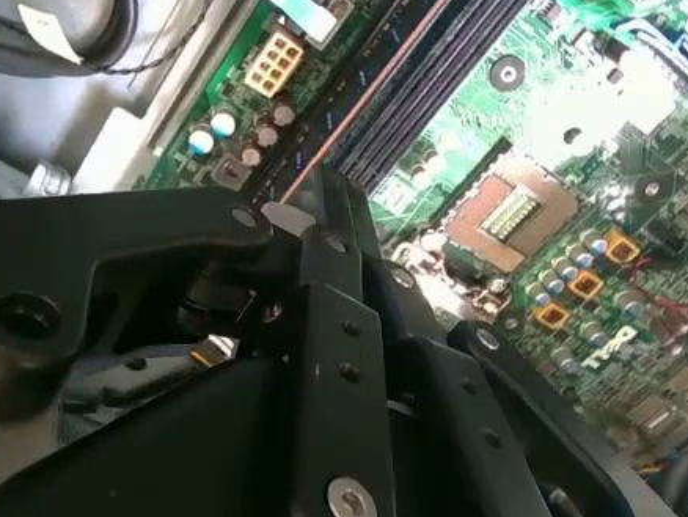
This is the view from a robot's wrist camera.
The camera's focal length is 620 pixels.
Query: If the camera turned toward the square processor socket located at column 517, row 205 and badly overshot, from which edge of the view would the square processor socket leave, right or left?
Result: left
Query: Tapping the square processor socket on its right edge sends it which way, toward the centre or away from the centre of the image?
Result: toward the centre
